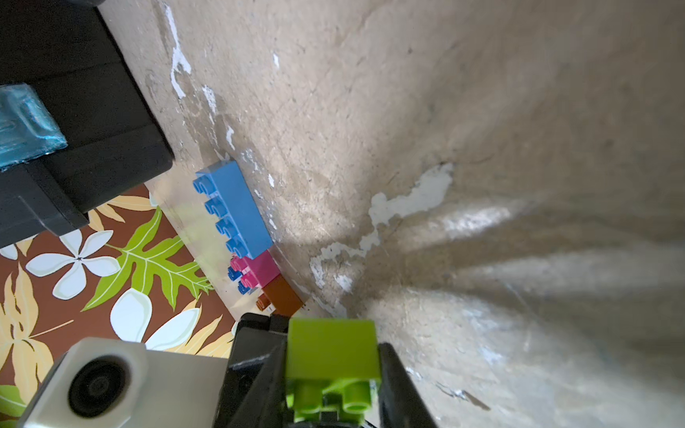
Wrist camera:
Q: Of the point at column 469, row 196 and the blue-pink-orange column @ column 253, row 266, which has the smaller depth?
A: The point at column 469, row 196
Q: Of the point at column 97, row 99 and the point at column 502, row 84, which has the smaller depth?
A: The point at column 502, row 84
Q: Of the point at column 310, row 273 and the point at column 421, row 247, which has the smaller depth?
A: The point at column 421, row 247
